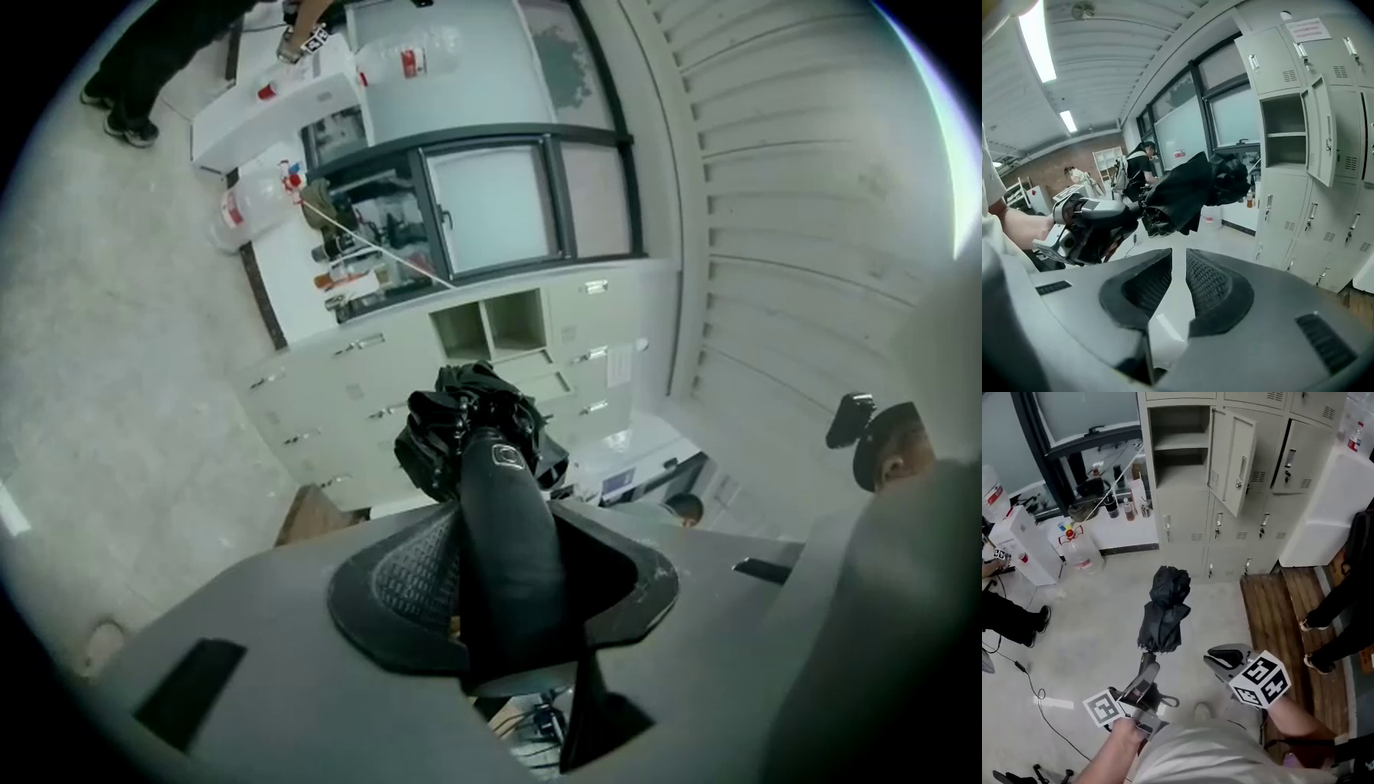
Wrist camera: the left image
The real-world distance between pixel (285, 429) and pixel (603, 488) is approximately 267 cm.
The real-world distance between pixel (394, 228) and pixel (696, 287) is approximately 208 cm.
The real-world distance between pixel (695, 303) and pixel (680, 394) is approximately 78 cm.
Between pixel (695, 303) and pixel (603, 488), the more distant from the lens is pixel (603, 488).
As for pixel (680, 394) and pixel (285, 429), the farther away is pixel (680, 394).
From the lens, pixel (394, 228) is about 117 cm away.
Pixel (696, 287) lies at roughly 128 cm from the camera.
